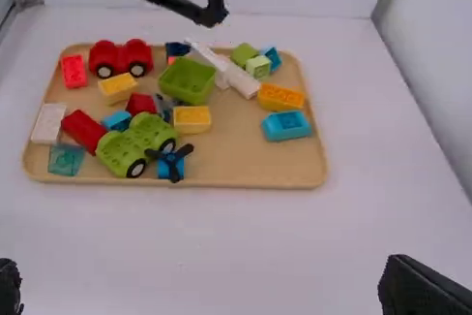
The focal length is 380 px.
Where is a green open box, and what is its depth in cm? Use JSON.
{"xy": [187, 80], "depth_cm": 54.5}
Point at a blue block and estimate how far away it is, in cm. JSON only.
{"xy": [286, 125], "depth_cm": 50.5}
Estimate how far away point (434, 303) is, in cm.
7.4
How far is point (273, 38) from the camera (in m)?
0.68
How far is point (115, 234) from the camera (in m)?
0.41
